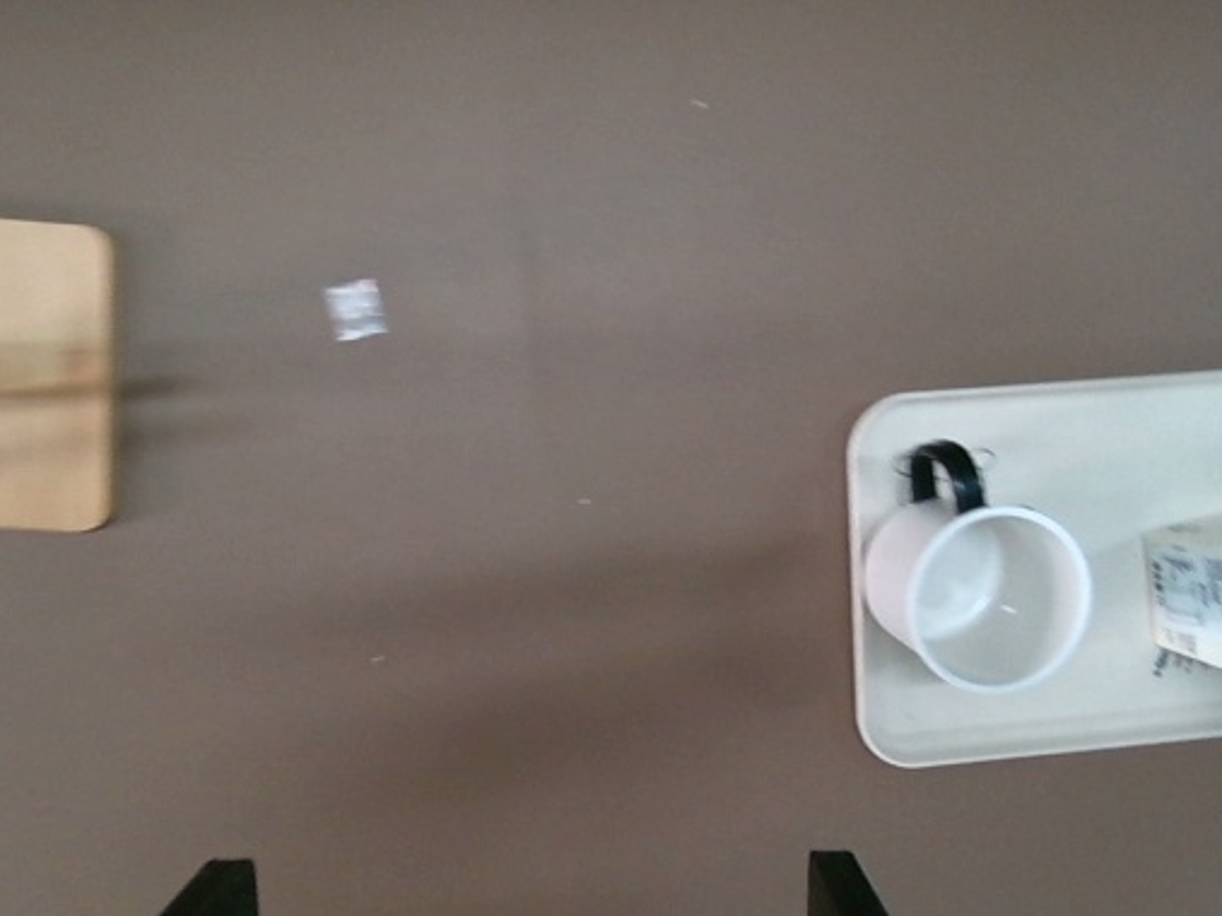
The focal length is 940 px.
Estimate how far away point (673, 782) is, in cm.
55.2
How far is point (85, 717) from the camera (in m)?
0.522
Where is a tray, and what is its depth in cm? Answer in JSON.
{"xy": [1129, 454], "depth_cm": 54.8}
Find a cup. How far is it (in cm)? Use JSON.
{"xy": [979, 586], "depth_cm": 55.3}
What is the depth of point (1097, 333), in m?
0.539
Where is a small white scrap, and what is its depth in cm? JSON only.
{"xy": [357, 314], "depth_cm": 50.7}
